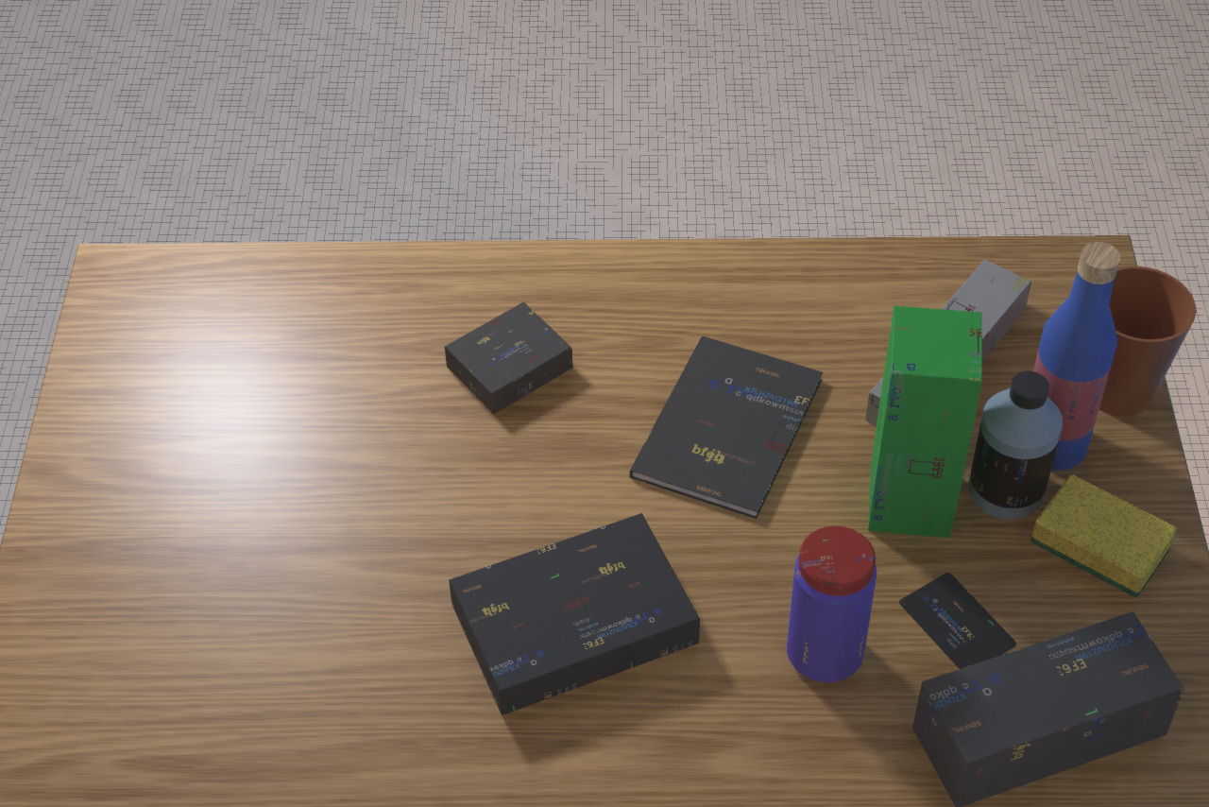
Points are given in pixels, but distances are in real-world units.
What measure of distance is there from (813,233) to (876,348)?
1310 millimetres

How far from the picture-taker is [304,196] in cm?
311.4

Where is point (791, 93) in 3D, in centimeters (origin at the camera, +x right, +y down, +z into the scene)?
(31.9, -52.7, 326.3)

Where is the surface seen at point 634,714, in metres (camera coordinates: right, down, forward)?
(0.023, 0.244, 1.503)

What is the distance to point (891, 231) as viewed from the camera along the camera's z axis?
304.2cm

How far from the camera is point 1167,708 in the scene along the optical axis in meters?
1.448

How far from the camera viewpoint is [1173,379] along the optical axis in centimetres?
283.0

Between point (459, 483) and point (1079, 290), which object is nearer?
point (1079, 290)

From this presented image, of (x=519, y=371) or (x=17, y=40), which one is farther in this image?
(x=17, y=40)

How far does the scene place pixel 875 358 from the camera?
1.743 metres

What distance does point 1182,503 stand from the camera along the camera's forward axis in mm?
1631

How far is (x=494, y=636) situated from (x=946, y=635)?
36.4 centimetres

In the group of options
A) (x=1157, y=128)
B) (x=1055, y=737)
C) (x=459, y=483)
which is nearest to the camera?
(x=1055, y=737)

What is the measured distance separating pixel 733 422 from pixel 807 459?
0.237 feet

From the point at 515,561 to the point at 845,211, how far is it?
1.643 metres

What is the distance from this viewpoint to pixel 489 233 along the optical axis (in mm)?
3051

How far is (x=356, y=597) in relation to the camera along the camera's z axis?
1580mm

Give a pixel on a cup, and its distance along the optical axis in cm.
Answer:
(1144, 317), 168.8 cm
